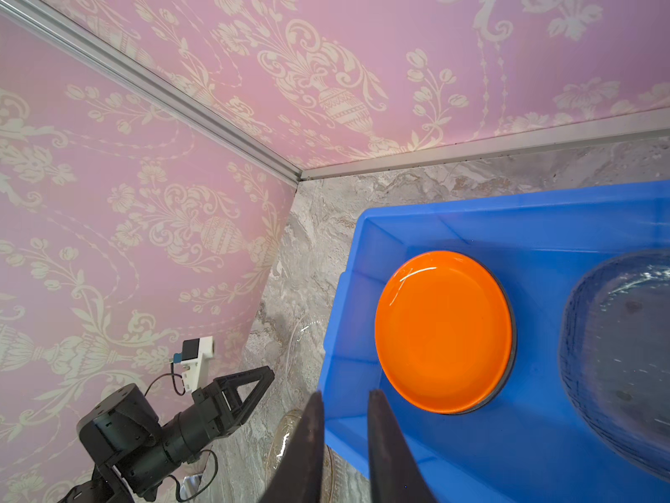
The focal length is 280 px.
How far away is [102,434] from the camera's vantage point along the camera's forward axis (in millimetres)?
357

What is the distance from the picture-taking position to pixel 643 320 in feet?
0.68

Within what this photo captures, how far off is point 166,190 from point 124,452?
42.8 cm

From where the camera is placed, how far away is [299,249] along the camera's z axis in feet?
2.01

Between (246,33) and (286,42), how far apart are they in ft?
0.18

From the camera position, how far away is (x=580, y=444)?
0.22 metres

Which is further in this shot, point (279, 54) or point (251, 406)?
point (251, 406)

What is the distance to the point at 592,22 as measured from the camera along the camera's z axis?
8.38 inches

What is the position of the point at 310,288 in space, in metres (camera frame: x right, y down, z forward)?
(-0.045, 0.065, 0.543)

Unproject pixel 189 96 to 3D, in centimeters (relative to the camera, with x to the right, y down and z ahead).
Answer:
(-29.3, -29.3, 57.2)

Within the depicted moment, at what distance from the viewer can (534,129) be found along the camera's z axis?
33.7cm

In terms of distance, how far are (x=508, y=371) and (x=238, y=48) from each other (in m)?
0.48

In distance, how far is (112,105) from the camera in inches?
20.56

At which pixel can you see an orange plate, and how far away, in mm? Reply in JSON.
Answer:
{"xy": [443, 332], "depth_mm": 297}

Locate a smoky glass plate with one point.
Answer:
(657, 361)

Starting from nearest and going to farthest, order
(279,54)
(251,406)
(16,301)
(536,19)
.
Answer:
(536,19)
(279,54)
(251,406)
(16,301)

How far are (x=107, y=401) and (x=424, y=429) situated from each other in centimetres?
40.2

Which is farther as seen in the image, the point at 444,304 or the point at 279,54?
the point at 279,54

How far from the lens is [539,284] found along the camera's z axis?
0.27 m
